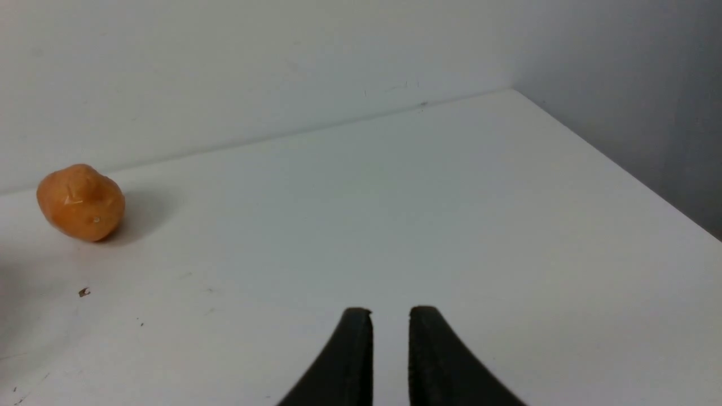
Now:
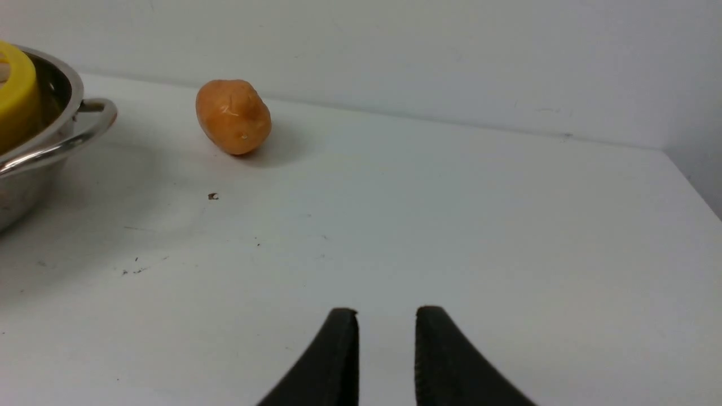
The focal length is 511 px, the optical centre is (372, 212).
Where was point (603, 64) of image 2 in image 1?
[427, 29]
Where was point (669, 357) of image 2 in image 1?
[559, 278]
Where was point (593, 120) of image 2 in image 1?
[440, 82]
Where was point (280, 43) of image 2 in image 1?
[112, 111]
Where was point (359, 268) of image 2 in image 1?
[252, 307]
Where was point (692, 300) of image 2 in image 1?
[567, 217]
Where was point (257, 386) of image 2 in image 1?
out of view
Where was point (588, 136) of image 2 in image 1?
[442, 99]
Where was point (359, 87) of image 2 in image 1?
[210, 126]
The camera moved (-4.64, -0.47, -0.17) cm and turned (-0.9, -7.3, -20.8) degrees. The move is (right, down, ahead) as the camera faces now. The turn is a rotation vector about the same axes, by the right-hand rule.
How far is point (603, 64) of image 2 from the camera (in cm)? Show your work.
Match in image 1: (427, 29)
Lens distortion: small
Without the rotation = (427, 29) rotated by (0.9, 7.3, 20.8) degrees = (559, 59)
Disparity in x = 559 - 603 = -44 px
Pixels from centre = 559 - 372 = 187 px
Depth = (focal length * move right - pixels from centre * move ahead) / disparity = (511 * (-4.64) - 187 * (-0.17)) / (-44) = (-2371.04 - (-31.79)) / (-44) = -2339.25 / (-44) = 53.2 cm
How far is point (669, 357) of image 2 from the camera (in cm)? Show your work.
Match in image 1: (559, 278)
Lens distortion: small
Without the rotation = (559, 278) rotated by (0.9, 7.3, 20.8) degrees = (598, 351)
Disparity in x = 598 - 669 = -71 px
Pixels from centre = 598 - 372 = 226 px
Depth = (focal length * move right - pixels from centre * move ahead) / disparity = (511 * (-4.64) - 226 * (-0.17)) / (-71) = (-2371.04 - (-38.42)) / (-71) = -2332.62 / (-71) = 32.9 cm
